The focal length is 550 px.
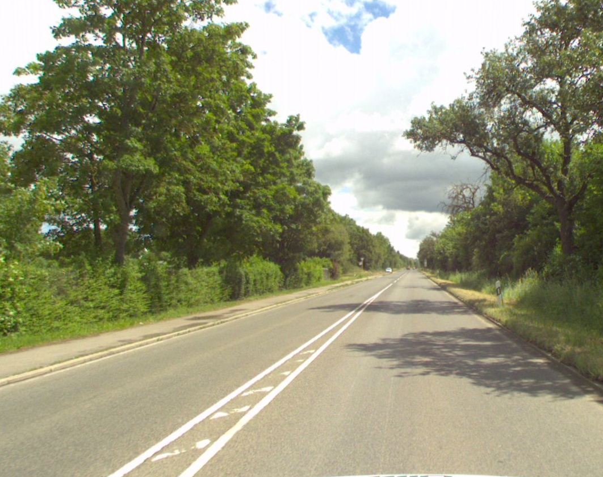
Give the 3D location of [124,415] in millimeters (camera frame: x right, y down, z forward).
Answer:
(-1916, 1974, 6579)

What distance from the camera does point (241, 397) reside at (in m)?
6.78

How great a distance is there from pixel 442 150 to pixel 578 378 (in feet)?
60.1

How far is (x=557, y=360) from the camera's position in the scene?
7918mm

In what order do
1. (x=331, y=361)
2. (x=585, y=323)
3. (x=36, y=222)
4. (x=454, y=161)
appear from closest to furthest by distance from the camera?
(x=331, y=361) < (x=585, y=323) < (x=36, y=222) < (x=454, y=161)

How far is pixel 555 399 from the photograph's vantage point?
5.78 m

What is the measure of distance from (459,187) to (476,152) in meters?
22.8

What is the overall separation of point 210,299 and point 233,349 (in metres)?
17.2

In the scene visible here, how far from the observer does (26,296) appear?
16.2 m

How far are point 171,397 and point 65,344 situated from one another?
7.50 m

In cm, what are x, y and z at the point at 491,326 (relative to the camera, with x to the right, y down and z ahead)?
(497, 224, 1349)

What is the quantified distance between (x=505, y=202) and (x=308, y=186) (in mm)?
16301

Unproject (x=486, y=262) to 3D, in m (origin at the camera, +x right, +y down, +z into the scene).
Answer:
(15.31, 1.93, 42.93)

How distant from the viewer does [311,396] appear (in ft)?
21.9

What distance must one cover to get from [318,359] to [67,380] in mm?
3895

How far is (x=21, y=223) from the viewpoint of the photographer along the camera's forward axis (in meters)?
17.3

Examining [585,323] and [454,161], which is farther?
[454,161]

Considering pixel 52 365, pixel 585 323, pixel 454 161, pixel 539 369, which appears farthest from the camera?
pixel 454 161

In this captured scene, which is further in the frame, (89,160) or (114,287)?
(89,160)

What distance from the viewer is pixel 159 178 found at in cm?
2242

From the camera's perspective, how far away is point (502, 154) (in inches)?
839

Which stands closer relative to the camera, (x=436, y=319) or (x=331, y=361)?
(x=331, y=361)

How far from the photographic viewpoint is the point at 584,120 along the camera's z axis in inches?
326
